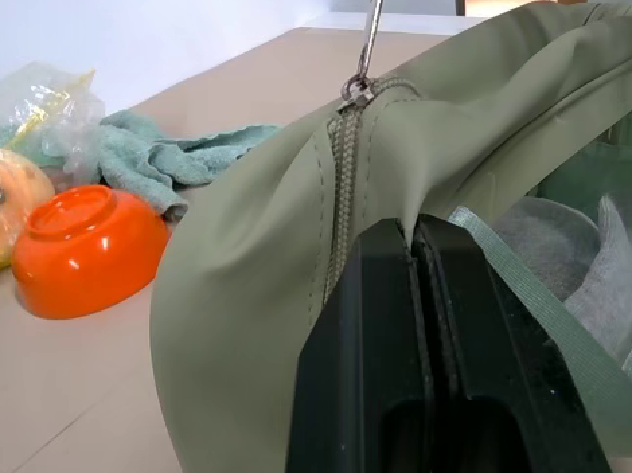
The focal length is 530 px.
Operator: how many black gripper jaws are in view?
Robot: Two jaws
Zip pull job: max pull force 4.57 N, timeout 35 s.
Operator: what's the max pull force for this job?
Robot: The max pull force is 4.57 N.
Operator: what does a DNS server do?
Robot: It translates domain names into IP addresses.
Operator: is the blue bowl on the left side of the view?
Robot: There's a bowl on the left, but it's orange-red, not blue.
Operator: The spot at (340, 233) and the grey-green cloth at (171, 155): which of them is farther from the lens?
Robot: The grey-green cloth at (171, 155).
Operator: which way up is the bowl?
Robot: It's upside down, with its base facing up.
